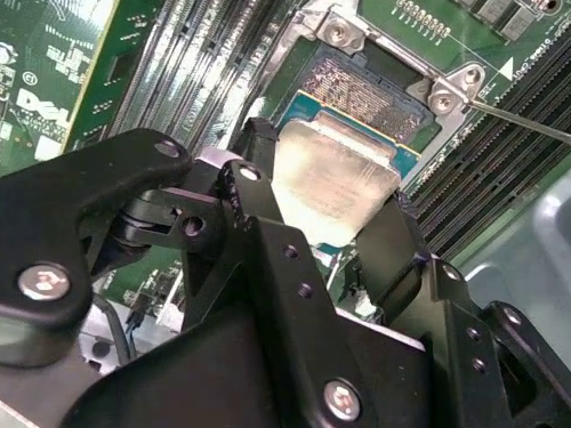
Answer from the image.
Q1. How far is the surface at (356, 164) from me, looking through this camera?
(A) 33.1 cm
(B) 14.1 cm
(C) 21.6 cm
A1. B

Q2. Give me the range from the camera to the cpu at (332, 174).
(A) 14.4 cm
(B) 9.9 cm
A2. A

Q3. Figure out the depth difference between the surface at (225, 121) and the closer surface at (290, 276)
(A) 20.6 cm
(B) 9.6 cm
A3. B

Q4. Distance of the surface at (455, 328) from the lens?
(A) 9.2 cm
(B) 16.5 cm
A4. A

